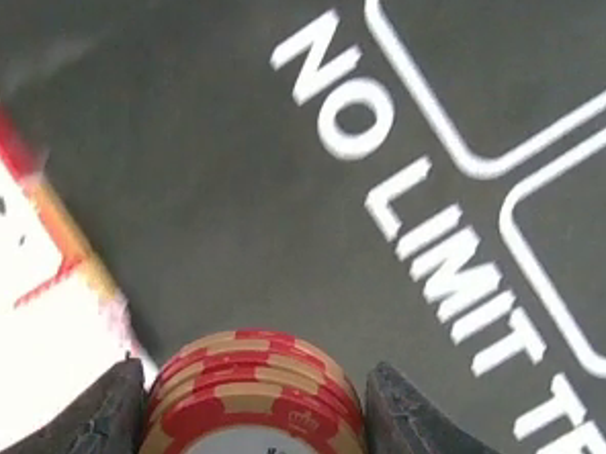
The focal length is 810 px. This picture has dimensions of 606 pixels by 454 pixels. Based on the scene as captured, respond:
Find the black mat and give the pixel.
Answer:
(179, 41)

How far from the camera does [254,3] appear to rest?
253 millimetres

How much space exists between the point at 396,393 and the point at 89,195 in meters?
0.166

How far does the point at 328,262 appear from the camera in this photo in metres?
0.265

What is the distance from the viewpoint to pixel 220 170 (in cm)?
26.1

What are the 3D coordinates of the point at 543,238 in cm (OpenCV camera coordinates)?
(7.7, 0.4, 26.2)

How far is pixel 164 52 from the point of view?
0.256m

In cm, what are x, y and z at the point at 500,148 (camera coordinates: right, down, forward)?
(6.2, -2.5, 25.8)

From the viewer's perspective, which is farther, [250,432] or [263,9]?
[263,9]

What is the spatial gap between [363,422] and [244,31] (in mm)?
155

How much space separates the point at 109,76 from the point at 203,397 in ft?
0.526

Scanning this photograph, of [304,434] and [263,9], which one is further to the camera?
[263,9]

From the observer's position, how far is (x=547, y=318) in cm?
26.6

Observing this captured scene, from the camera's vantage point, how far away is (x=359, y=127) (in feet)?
0.847

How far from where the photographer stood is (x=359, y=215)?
0.861 ft

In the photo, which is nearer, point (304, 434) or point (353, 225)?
point (304, 434)

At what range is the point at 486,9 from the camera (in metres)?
0.253

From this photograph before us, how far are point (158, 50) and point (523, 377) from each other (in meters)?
0.160
